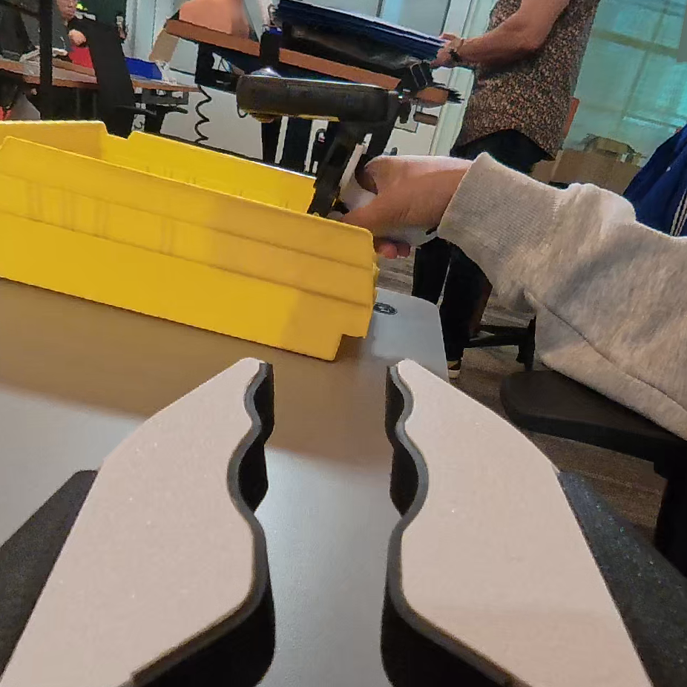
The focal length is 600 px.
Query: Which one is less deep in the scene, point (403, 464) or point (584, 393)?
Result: point (403, 464)
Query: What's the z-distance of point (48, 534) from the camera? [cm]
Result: 8.0
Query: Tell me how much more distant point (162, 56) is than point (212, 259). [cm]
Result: 407.1
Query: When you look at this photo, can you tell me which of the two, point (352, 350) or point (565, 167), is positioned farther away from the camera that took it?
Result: point (565, 167)
